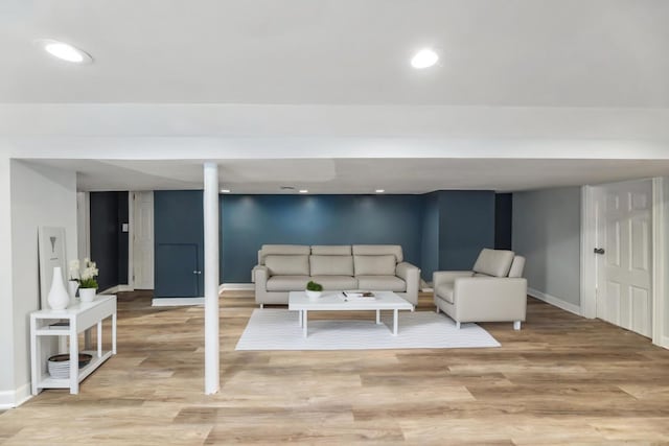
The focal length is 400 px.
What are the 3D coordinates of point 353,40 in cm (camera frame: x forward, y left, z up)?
(179, -9, 81)

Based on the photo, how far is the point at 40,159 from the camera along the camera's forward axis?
9.53 ft

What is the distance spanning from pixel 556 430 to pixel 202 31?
304 cm

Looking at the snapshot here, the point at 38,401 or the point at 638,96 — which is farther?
the point at 38,401

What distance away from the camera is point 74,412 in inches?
110

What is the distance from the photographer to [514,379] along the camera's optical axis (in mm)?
3344

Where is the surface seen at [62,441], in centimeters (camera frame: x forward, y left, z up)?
(244, 165, -132)

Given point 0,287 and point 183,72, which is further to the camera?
point 0,287

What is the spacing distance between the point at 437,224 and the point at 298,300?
300 cm

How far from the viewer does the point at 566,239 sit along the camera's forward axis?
585cm

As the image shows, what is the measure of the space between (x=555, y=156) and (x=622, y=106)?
524 millimetres

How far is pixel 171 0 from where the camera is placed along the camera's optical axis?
58.9 inches

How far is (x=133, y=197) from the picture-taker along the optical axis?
7.39 meters

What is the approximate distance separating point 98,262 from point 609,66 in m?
7.26

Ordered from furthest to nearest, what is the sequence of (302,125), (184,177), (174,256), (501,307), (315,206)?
(315,206)
(174,256)
(501,307)
(184,177)
(302,125)

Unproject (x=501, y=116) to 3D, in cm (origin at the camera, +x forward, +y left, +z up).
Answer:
(271, -112, 72)

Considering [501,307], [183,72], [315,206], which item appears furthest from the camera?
[315,206]

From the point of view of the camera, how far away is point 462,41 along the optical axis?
5.88ft

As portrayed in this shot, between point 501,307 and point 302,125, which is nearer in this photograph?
point 302,125

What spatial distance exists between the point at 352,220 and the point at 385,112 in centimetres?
503

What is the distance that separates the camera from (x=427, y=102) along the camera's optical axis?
8.26 ft

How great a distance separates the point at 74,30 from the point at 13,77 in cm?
78

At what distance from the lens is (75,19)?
1.61m
